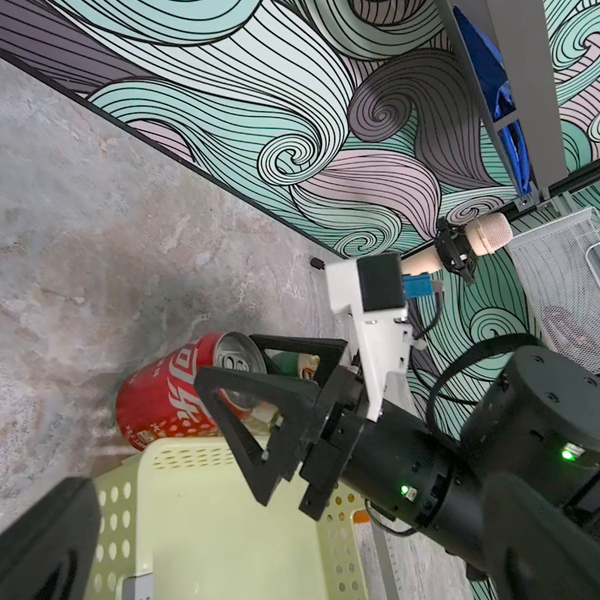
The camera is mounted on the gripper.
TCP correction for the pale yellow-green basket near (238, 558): left: 0.045 meters, then down: 0.288 meters
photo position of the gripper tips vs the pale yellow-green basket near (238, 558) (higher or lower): higher
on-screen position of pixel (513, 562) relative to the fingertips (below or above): below
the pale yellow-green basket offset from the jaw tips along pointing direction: 0.147 meters
